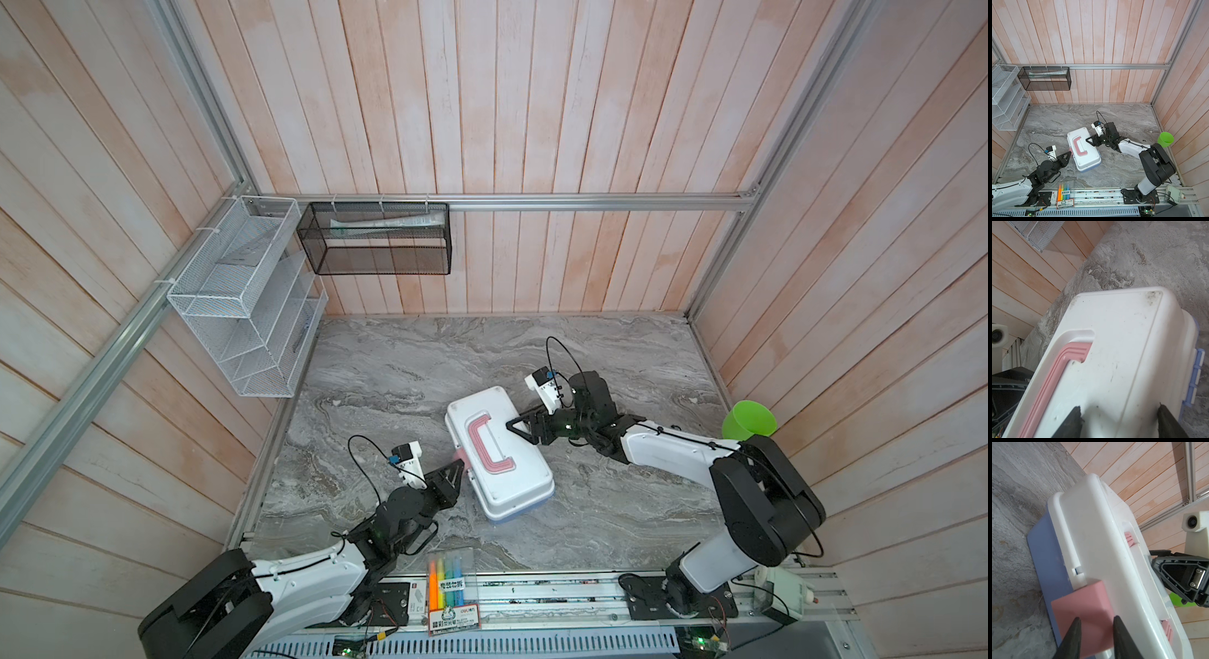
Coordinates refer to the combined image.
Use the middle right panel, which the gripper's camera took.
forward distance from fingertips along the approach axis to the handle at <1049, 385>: 4 centimetres
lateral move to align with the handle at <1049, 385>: 6 centimetres left
